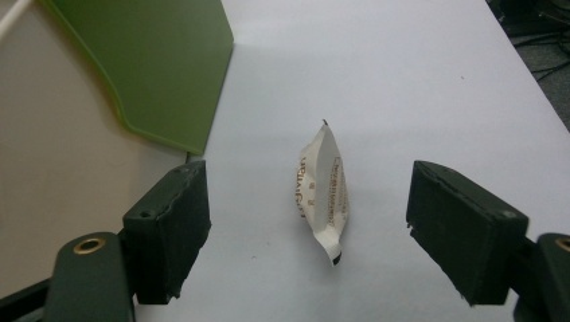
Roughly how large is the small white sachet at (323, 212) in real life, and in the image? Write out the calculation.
Real span ≈ 5.4 cm
Edges: (313, 141), (330, 261)
Span in the image = √((330 − 313)² + (261 − 141)²) = 121 px
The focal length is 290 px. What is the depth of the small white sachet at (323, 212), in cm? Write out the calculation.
Depth = focal length × real span / span in the image = 290 × 5.4 / 121 = 12.9 cm
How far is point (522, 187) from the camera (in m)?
0.148
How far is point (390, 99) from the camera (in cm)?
19.2
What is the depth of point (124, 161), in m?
0.128
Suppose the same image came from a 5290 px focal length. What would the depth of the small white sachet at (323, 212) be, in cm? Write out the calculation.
Depth = focal length × real span / span in the image = 5290 × 5.4 / 121 = 236.1 cm
